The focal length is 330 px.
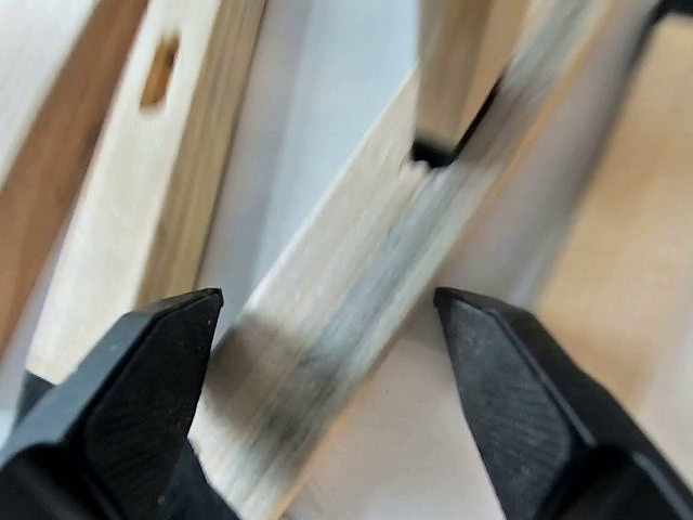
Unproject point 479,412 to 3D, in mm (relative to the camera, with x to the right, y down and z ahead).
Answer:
(32, 31, 75)

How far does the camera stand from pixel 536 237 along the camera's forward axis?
9.4cm

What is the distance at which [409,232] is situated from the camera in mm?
89

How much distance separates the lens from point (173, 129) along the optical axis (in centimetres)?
10.8

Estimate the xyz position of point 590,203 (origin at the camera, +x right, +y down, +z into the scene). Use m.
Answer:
(0.069, -0.020, 0.090)

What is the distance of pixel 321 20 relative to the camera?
131 millimetres

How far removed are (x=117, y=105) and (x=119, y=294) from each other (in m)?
0.069

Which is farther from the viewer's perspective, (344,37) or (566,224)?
(344,37)

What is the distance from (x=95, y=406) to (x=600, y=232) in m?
0.118

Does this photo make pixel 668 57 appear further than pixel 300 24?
No

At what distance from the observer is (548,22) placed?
0.094 metres

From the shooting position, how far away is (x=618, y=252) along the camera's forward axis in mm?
86

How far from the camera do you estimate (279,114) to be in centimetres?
12.6

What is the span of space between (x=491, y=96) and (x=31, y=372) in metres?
0.158

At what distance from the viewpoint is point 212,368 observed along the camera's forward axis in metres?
0.095

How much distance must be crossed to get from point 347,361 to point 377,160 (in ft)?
0.190

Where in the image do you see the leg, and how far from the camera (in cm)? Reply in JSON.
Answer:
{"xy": [368, 282], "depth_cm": 8.9}
